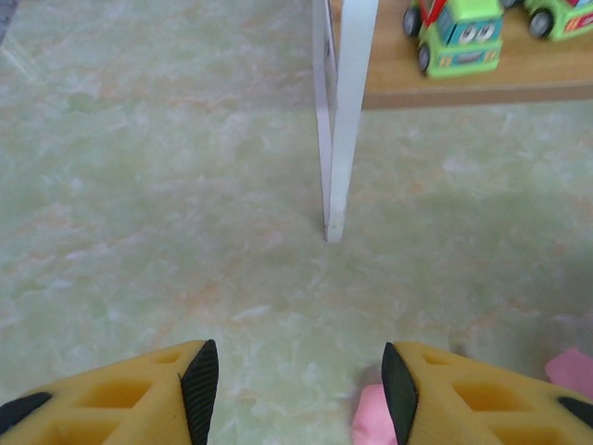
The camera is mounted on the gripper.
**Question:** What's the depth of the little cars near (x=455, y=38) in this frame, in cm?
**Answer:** roughly 14.3 cm

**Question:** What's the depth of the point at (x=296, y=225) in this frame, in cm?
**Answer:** roughly 30.9 cm

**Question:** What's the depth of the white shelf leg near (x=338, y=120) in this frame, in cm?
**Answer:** roughly 16.9 cm

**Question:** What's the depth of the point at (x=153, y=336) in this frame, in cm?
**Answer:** roughly 27.5 cm

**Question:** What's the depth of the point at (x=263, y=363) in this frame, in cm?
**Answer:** roughly 26.5 cm

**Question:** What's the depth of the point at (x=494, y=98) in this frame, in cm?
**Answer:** roughly 16.3 cm

